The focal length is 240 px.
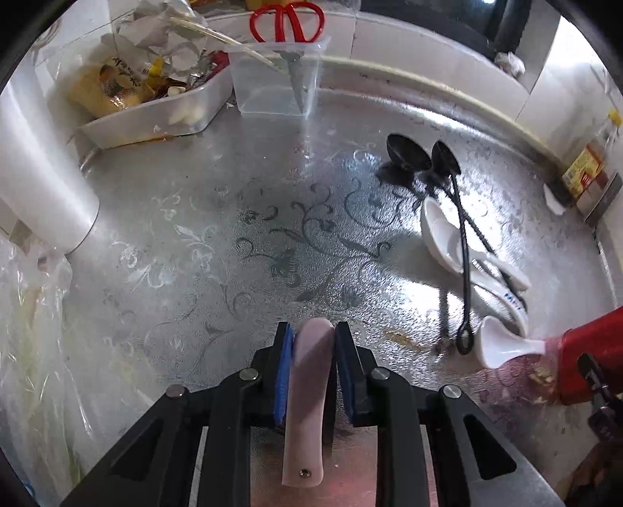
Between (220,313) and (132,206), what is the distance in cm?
13.8

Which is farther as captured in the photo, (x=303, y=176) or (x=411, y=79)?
(x=411, y=79)

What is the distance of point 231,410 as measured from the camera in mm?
60

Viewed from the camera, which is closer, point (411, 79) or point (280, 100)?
point (280, 100)

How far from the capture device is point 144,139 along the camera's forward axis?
0.667 feet

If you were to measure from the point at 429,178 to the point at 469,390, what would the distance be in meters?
0.191

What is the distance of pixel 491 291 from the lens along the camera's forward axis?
5.39 inches

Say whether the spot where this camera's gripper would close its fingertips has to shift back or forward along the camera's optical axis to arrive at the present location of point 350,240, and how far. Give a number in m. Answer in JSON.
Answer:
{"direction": "forward", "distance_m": 0.033}

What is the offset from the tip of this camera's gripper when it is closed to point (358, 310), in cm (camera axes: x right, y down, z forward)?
(2.9, -0.9, 1.2)

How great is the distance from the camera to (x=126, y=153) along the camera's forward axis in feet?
0.651

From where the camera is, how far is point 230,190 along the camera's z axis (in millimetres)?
176

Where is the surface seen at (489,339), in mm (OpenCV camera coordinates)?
(121, 48, 123)

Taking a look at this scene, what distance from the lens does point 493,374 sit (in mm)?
125

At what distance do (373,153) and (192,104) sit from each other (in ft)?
0.619

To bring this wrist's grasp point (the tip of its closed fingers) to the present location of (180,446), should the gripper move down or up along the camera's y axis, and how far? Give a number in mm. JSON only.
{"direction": "down", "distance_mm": 17}

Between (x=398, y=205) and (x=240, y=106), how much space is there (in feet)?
0.665

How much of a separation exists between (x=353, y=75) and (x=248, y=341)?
1.096ft

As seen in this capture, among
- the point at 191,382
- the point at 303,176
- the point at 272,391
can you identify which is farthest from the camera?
the point at 303,176

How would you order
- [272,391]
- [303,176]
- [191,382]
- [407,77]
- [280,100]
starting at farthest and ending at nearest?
[407,77] → [280,100] → [303,176] → [191,382] → [272,391]

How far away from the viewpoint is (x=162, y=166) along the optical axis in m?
0.187

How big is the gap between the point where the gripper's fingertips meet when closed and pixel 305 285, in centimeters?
2.9

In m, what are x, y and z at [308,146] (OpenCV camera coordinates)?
(-0.002, -0.115, 0.205)

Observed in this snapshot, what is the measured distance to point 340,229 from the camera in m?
0.167

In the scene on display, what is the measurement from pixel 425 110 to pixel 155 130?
36.0 cm

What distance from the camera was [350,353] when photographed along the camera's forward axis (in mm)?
95

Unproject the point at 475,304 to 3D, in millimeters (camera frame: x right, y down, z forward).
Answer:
(125, 27, 149)
